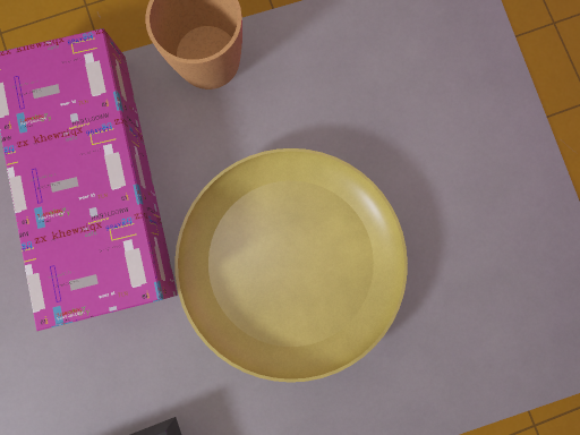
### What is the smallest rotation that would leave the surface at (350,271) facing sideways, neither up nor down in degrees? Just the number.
90

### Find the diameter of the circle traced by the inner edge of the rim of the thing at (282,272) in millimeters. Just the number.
129

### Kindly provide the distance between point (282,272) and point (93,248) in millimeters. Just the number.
106

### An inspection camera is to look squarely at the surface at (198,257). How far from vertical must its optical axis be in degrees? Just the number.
31

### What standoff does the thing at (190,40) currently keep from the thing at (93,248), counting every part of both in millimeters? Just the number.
26

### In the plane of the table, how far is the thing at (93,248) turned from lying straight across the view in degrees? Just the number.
76

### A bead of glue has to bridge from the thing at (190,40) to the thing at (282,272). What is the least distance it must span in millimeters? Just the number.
50

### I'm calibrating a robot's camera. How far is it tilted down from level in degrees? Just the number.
84

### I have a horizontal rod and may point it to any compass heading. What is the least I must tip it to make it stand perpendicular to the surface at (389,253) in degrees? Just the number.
52

